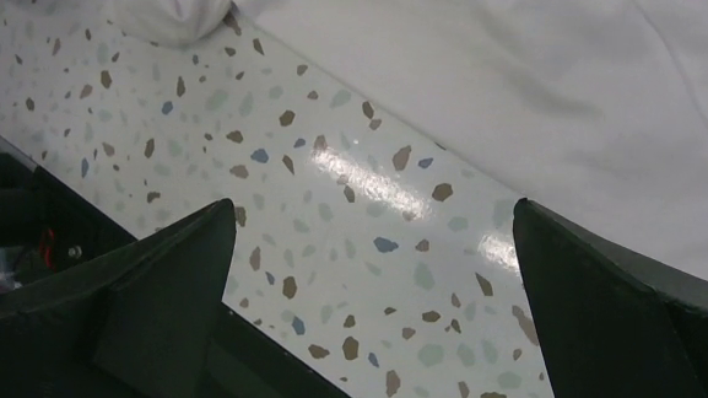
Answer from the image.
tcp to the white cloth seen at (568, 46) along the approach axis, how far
16.8 cm ahead.
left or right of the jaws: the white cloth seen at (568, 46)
Going by the photo, right.
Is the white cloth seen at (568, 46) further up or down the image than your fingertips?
In the image, the white cloth seen at (568, 46) appears further up.
